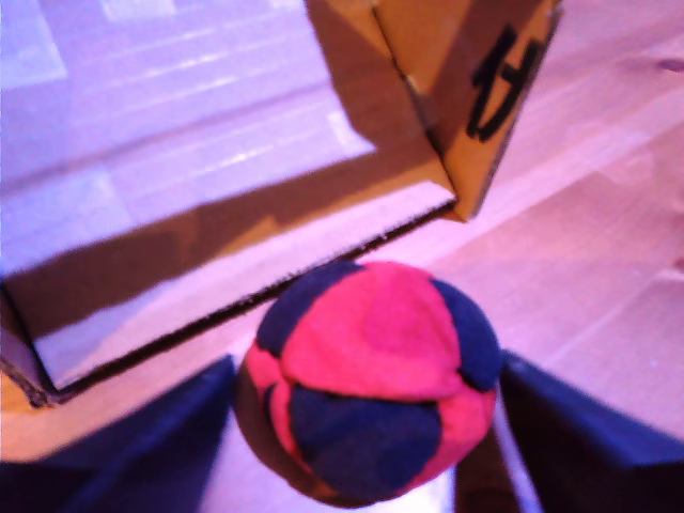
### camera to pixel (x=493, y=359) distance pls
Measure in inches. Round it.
4

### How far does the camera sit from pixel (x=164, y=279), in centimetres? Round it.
14

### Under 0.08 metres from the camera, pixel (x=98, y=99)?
Nope

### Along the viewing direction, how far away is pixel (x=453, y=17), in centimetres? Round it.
15

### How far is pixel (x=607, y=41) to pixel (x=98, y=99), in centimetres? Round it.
25

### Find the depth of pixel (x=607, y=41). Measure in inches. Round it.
10

